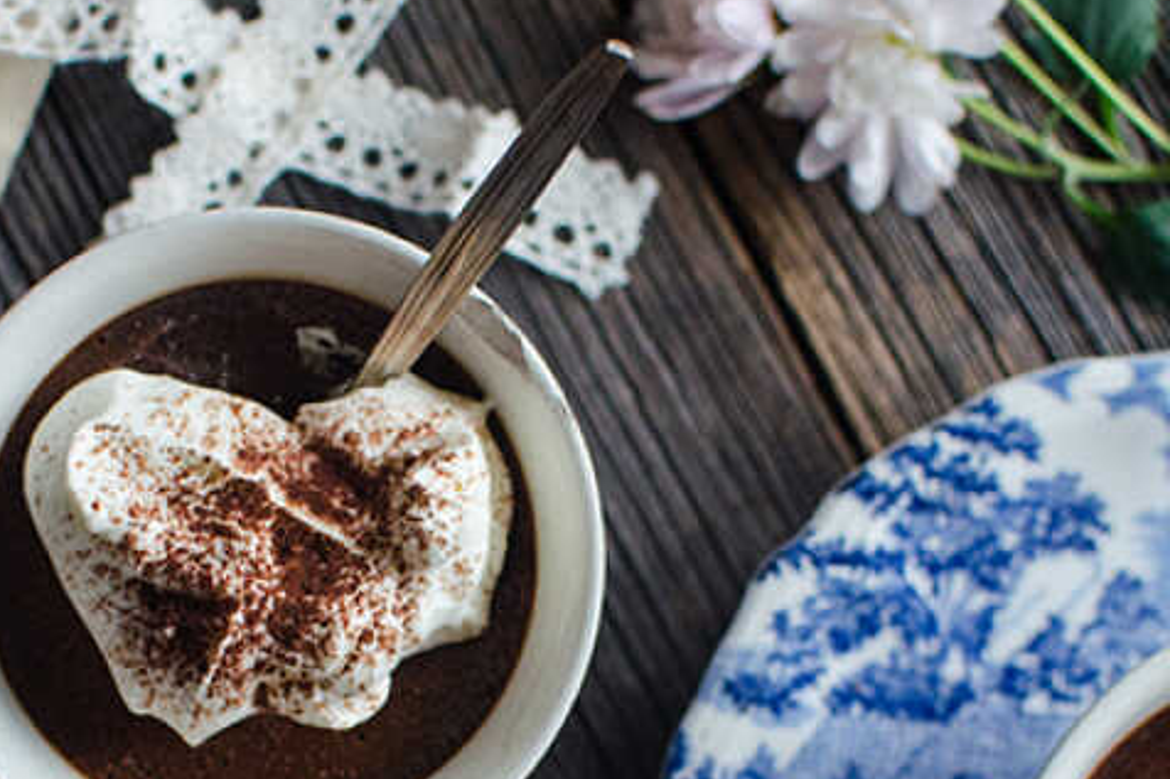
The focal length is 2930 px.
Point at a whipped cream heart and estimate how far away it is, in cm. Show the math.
Location: (266, 541)
Endpoints: (40, 536), (502, 546)
Size in pixels = sqrt((502 - 40)^2 + (546 - 536)^2) = 462 px
Real size ≈ 5.9 cm
Distance = focal length * real size / size in pixels = 2930 * 5.9 / 462 = 37.4 cm
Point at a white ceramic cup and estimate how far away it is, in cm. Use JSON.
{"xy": [8, 731], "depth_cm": 38.4}
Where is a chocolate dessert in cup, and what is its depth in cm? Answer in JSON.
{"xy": [274, 586], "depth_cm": 37.7}
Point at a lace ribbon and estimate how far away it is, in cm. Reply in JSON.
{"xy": [306, 18], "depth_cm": 44.7}
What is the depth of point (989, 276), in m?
0.457
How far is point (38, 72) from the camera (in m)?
0.443
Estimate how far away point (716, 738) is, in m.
0.428
